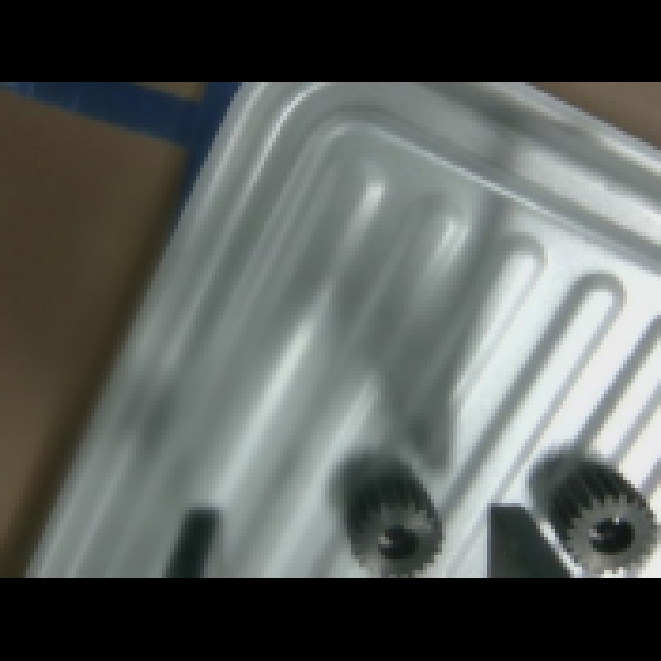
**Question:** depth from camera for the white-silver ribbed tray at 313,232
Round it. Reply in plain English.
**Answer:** That's 15 cm.

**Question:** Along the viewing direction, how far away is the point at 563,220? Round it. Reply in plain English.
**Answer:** Estimated at 15 cm.

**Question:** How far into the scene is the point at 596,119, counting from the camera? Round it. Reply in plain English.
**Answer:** The camera is 15 cm from the point at 596,119.

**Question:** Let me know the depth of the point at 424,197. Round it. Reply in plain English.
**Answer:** Depth: 15 cm.

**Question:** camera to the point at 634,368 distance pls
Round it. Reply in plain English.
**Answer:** Looks like 16 cm.

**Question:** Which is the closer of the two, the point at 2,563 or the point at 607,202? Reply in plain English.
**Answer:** Should be the point at 607,202.

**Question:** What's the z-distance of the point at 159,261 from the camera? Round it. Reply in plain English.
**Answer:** About 16 cm.

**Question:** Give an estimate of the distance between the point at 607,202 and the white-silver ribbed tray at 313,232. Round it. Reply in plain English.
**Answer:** It comes to 6 cm.

